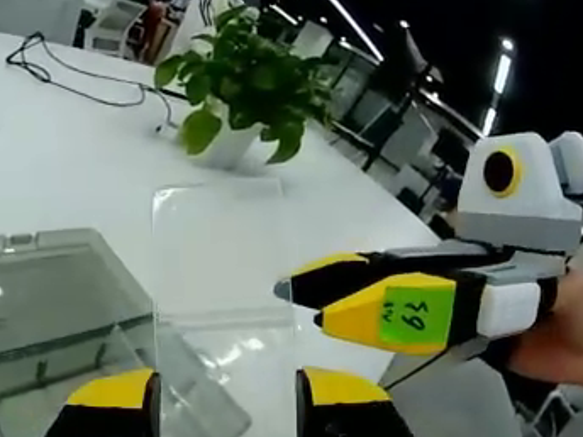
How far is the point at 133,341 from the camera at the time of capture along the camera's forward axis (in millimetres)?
252

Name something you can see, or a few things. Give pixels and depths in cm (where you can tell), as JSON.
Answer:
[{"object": "box", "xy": [39, 319], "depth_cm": 20.2}, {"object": "divider", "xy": [221, 268]}]

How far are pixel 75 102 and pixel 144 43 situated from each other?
3.749 meters

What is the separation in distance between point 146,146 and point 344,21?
543.8 cm

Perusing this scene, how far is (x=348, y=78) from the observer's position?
5.262 m

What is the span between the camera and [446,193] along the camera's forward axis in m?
4.923

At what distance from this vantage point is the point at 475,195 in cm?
19.4

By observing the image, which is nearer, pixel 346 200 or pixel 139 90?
pixel 139 90

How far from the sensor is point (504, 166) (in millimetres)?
172

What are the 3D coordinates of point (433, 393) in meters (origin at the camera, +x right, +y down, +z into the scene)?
(0.166, 0.192, 0.344)

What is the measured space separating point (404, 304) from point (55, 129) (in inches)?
21.86

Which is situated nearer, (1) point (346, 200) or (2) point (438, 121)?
(1) point (346, 200)

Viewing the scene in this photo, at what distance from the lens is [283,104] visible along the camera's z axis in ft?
2.067

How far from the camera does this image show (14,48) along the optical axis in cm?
61.7

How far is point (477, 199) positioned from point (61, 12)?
1258 mm

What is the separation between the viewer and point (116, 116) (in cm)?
62.8

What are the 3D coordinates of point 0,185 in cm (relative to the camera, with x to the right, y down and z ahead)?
(-31.9, -3.7, 29.8)
